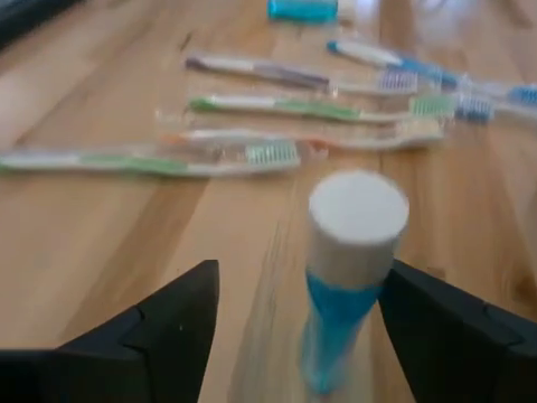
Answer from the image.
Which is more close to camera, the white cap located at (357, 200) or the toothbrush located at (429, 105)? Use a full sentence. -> In the depth comparison of the white cap located at (357, 200) and the toothbrush located at (429, 105), the closer one is the white cap.
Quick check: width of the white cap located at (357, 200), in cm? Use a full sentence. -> The white cap located at (357, 200) has a width of 2.0 cm.
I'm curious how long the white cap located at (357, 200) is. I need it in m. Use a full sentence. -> Based on the photo, the length of the white cap located at (357, 200) is estimated at 0.028 m.
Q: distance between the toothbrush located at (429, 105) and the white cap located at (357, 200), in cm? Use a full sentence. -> The real-world distance between the toothbrush located at (429, 105) and the white cap located at (357, 200) is approximately 21.4 cm.
